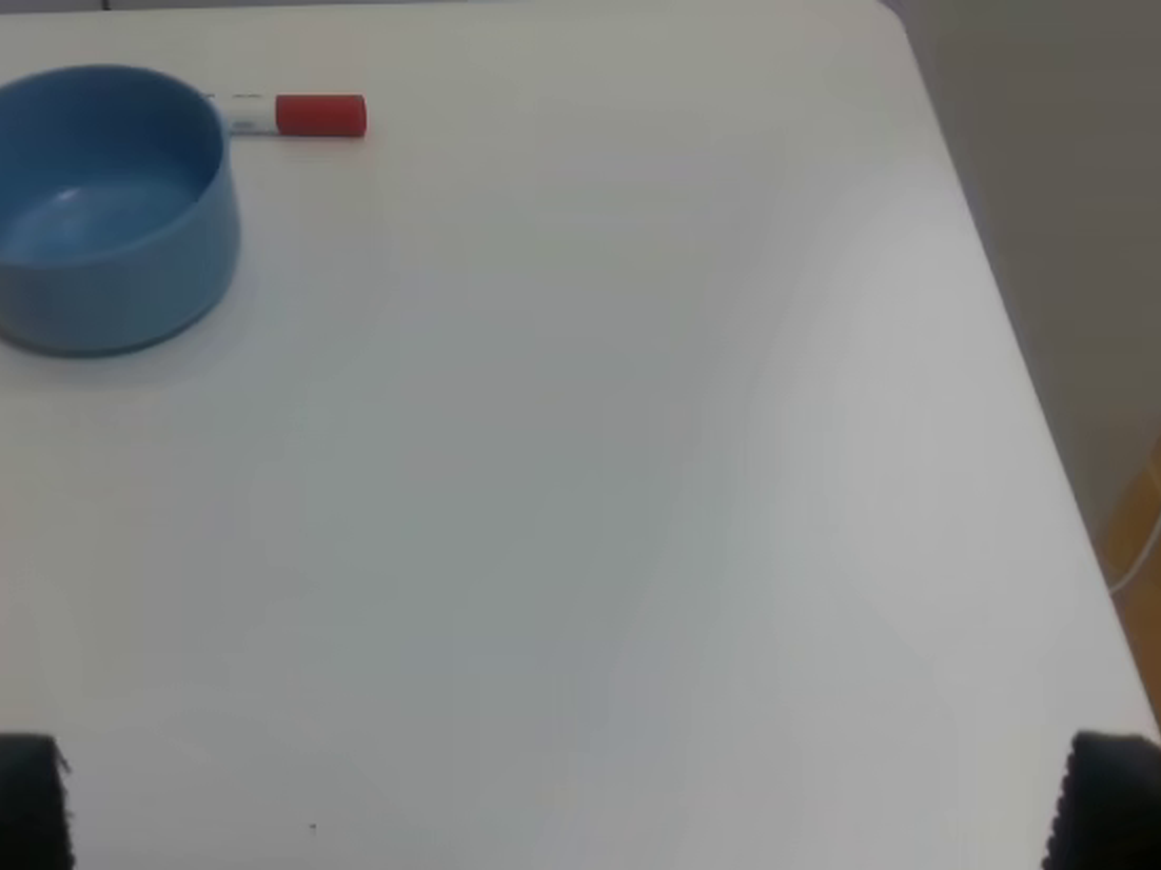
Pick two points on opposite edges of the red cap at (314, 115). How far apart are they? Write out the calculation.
Real size ≈ 3.9 cm
Edges: (277, 115), (365, 115)
Size in pixels = 365 - 277 = 88 px
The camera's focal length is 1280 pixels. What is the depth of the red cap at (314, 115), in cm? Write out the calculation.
Depth = focal length * real size / size in pixels = 1280 * 3.9 / 88 = 56.7 cm
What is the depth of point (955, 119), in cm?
86.5
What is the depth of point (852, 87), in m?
0.62
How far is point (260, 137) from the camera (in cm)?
58.4
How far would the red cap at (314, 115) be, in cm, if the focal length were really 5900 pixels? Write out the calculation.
Depth = focal length * real size / size in pixels = 5900 * 3.9 / 88 = 261.5 cm
